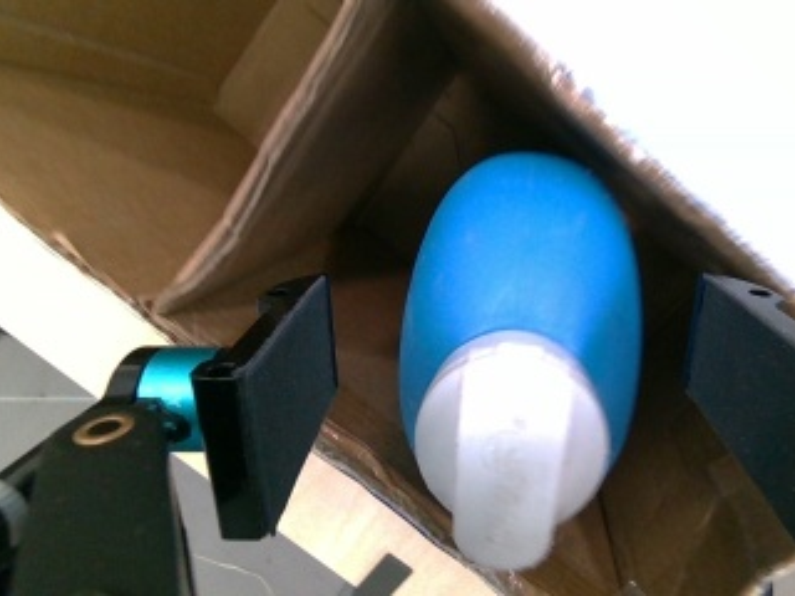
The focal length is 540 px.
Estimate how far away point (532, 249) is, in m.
0.110
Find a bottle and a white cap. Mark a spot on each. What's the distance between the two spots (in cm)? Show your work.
Bottle: pixel (520, 321), depth ≈ 10.4 cm
White cap: pixel (513, 438), depth ≈ 8.5 cm
Offset in the image plane ≈ 1.8 cm
Depth offset = 10.4 - 8.5 = 1.9 cm
Total distance = sqrt(offset in the image plane^2 + depth offset^2) = sqrt(1.8^2 + 1.9^2) = 2.6 cm
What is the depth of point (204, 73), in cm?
25.3
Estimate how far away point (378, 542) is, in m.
0.349
